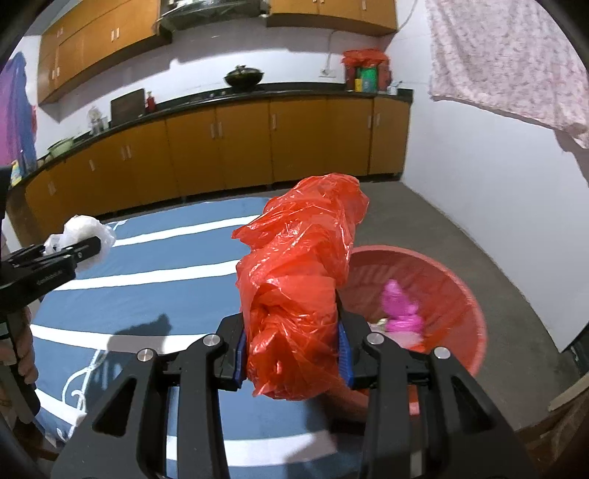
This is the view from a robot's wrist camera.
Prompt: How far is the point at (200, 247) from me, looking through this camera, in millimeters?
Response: Estimated at 379 mm.

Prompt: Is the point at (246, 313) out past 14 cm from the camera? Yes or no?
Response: no

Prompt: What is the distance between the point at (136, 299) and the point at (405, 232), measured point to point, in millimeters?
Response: Approximately 1345 mm.

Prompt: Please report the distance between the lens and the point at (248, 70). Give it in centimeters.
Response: Around 131.1 cm.

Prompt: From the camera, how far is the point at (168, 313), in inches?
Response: Close to 10.3 in.

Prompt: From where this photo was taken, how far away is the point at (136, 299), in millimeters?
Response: 278 mm, roughly.

